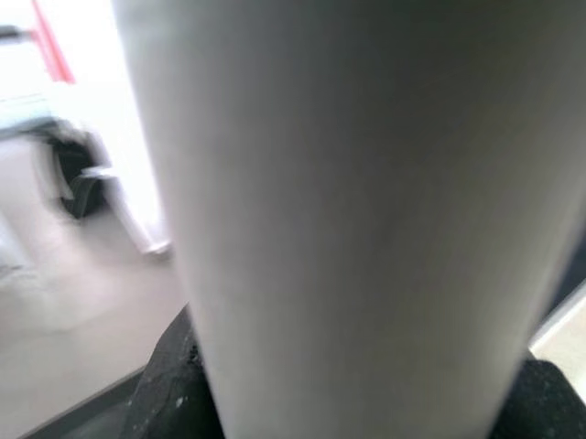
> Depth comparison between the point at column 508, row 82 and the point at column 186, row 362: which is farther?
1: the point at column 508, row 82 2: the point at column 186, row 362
2
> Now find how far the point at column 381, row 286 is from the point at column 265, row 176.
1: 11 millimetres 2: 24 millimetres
2
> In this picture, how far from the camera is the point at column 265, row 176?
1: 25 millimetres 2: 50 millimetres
2
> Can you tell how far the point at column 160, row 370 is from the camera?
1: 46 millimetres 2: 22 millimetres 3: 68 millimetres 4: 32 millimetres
3
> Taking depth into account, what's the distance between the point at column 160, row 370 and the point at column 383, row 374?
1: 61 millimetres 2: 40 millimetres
2
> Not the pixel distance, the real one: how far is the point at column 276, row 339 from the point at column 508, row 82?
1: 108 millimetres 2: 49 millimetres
2
